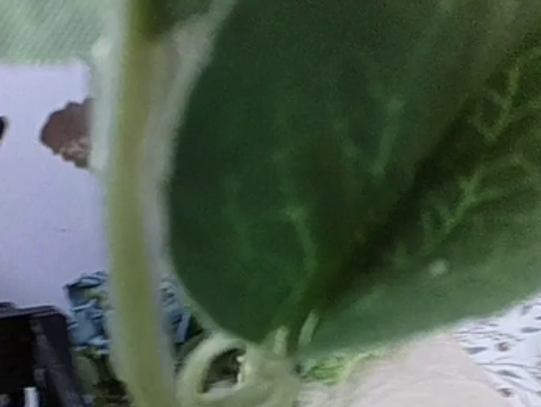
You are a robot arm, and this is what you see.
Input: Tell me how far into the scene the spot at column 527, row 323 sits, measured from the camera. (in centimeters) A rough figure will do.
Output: About 58 centimeters.
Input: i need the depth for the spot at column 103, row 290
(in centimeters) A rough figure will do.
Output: About 59 centimeters.
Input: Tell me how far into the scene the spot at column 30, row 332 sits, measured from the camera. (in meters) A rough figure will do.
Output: About 0.25 meters.
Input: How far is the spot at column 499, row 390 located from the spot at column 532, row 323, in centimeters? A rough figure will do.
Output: About 13 centimeters.
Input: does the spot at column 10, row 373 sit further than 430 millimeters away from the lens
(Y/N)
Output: N.
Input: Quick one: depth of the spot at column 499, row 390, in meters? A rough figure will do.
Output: About 0.49 meters.
